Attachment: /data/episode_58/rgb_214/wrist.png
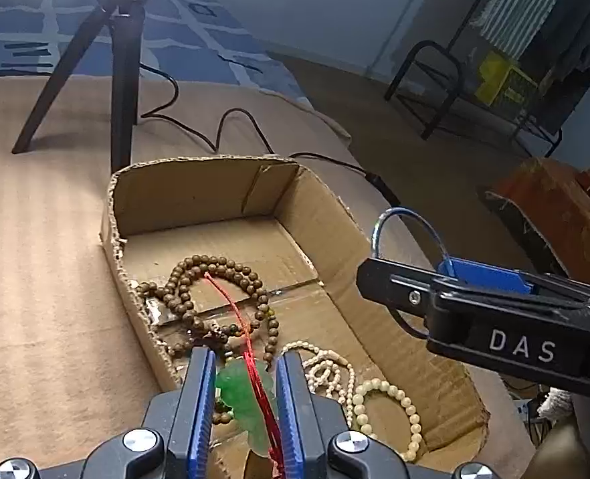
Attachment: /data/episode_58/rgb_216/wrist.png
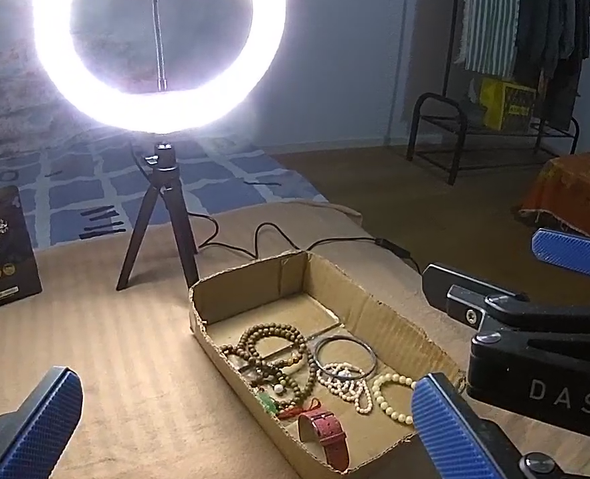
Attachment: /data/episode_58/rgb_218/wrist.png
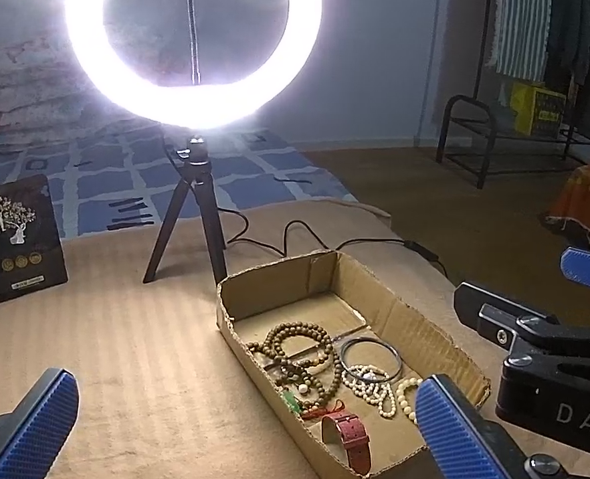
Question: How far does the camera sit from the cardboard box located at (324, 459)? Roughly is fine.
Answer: 28 centimeters

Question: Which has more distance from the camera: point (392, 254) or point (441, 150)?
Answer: point (441, 150)

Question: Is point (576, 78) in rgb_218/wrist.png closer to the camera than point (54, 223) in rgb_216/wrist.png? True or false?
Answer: false

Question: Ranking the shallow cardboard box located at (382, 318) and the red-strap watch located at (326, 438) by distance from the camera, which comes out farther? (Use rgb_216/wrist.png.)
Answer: the shallow cardboard box

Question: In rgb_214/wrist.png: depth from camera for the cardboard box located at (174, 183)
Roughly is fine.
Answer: 28 centimeters

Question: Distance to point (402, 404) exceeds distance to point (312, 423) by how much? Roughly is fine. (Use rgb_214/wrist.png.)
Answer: 19 centimeters

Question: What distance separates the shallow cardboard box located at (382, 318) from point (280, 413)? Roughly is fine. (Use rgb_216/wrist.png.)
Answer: 15 centimeters

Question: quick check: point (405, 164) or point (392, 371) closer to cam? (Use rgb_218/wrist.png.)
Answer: point (392, 371)

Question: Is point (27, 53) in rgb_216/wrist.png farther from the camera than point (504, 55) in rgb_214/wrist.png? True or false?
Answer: false

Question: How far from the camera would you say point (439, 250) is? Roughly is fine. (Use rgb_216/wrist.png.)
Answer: 134 centimeters

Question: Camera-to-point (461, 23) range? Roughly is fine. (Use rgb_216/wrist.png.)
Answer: 166 centimeters

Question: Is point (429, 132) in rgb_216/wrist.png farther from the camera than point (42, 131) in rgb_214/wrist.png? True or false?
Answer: true

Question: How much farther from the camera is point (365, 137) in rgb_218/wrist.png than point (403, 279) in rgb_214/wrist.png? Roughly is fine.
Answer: 193 centimeters

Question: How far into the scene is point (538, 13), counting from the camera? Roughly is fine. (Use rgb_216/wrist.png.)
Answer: 168 centimeters

